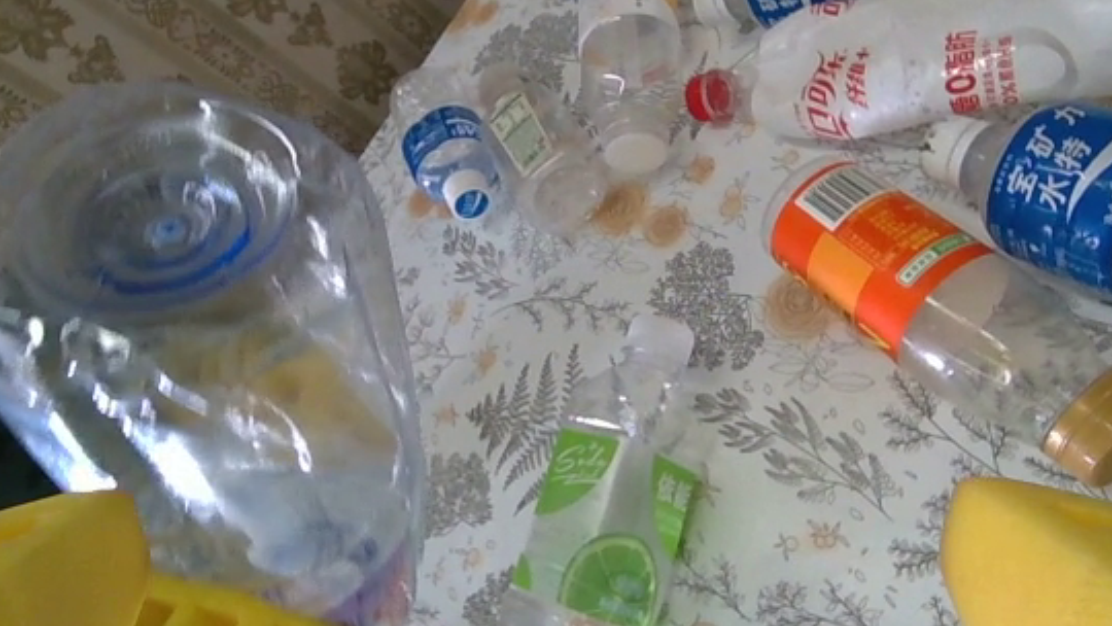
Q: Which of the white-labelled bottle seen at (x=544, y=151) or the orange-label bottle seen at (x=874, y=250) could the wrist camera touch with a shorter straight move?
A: the orange-label bottle
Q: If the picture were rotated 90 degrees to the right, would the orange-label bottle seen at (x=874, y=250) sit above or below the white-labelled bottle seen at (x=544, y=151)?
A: below
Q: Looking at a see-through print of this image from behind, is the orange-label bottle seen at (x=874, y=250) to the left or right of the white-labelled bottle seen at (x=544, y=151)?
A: left
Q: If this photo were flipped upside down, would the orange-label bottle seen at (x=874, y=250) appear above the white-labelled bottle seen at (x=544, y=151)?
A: yes
